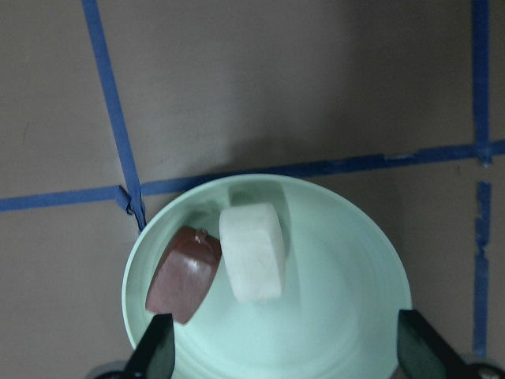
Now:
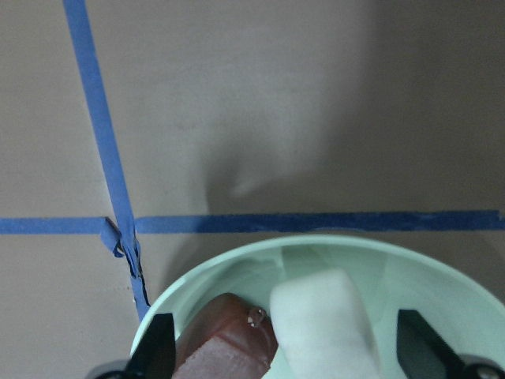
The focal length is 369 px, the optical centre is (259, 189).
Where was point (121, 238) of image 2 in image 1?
[130, 200]
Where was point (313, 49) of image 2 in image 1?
[252, 56]
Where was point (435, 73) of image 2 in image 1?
[329, 66]
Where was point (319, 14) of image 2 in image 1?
[253, 34]
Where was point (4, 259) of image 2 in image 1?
[40, 227]
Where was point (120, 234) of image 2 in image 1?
[130, 197]
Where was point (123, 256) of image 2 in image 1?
[132, 214]
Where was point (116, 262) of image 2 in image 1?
[127, 220]
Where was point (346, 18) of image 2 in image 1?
[270, 36]
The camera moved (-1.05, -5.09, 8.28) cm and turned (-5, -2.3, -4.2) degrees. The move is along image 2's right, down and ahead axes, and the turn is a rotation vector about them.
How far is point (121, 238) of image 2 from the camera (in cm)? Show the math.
Match in image 1: (130, 200)
Lens distortion: small
Corrected for the turn = (130, 200) rotated by (5, 2.3, 4.2) degrees = (147, 159)
Shift in y = 159 - 238 = -79 px
Pixels from centre = 159 - 189 = -30 px
Depth = (focal length · move down - pixels from centre · move ahead) / shift = (369 · (-5.09) - (-30) · 8.28) / (-79) = (-1878.21 - (-248.4)) / (-79) = -1629.81 / (-79) = 20.6 cm
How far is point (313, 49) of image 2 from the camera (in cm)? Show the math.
Match in image 1: (252, 56)
Lens distortion: small
Corrected for the turn = (252, 56) rotated by (5, 2.3, 4.2) degrees = (278, 19)
Shift in x = 278 - 313 = -35 px
Pixels from centre = 278 - 259 = 19 px
Depth = (focal length · move right - pixels from centre · move ahead) / shift = (369 · (-1.05) - 19 · 8.28) / (-35) = (-387.45 - 157.32) / (-35) = -544.77 / (-35) = 15.6 cm
